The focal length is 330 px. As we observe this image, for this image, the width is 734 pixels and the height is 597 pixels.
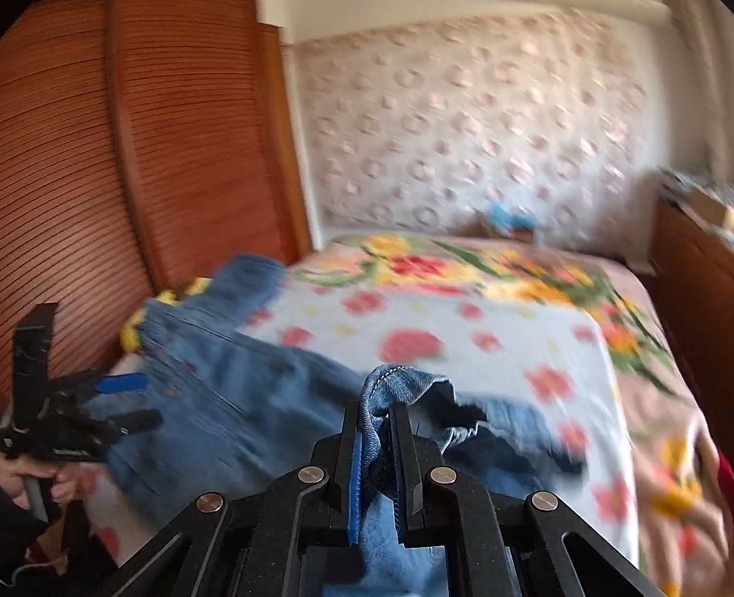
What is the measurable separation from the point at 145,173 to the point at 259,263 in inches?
24.86

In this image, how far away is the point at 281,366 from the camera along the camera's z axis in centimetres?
39.5

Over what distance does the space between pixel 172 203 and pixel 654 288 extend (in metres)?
2.441

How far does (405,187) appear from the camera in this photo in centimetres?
221.2

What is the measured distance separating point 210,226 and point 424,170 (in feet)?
4.740

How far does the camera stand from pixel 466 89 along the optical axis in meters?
1.744

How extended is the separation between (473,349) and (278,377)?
0.804ft

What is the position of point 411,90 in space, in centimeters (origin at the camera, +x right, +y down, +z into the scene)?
(26.7, -133.2, 187.3)

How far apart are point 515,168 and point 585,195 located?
18.20 inches

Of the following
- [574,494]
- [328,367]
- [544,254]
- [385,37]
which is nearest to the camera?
[574,494]

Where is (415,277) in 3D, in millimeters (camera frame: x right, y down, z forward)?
(178, -77, 1247)

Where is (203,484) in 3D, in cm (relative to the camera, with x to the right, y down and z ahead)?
(-15.1, 16.4, 25.1)

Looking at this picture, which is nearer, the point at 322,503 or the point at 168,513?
the point at 322,503

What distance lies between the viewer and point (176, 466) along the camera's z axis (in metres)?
0.269

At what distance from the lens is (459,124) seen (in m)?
1.871

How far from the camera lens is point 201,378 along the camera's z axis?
0.394 meters

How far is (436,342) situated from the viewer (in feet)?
1.461

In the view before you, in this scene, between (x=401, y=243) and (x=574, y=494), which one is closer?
(x=574, y=494)

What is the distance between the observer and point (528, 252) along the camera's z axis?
4.642 feet

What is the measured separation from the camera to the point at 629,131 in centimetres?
137.7

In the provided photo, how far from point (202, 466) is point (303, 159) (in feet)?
8.096

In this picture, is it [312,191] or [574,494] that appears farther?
[312,191]

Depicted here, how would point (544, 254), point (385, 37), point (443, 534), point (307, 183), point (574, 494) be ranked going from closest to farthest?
point (443, 534)
point (574, 494)
point (544, 254)
point (385, 37)
point (307, 183)
